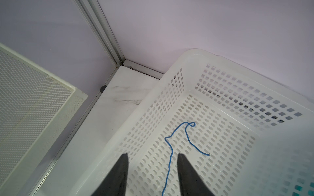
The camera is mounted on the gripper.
How far does the arm still need to advance before the fingertips are even with the white basket seen at (187, 57)? Measure in metres. Roughly is fine. Return JSON.
Answer: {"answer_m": 0.17}
Does aligning the hand with the white basket seen at (187, 57) involve moving right? Return JSON.
Answer: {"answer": true}
How big a vertical shift, in the gripper's frame, aims the gripper at the white basket seen at (187, 57)? Measure in metres. Roughly is fine. Return JSON. Count up as positive.
Answer: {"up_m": 0.05}
